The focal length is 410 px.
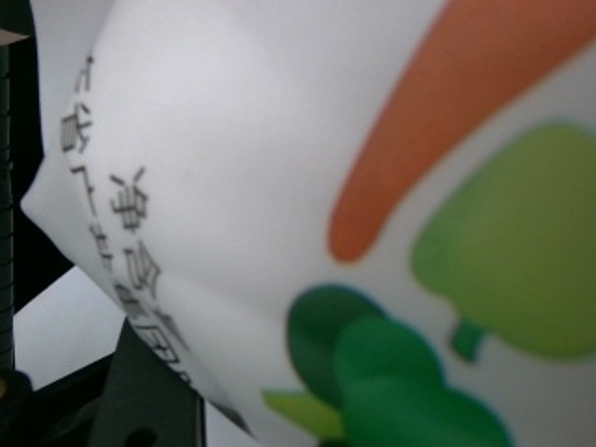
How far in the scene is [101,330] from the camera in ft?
0.900

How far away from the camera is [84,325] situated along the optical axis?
0.288 metres

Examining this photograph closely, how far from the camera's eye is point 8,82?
0.116 metres

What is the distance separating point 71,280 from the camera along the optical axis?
0.344 m

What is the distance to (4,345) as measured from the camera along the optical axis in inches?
5.49

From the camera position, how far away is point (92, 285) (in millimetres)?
322
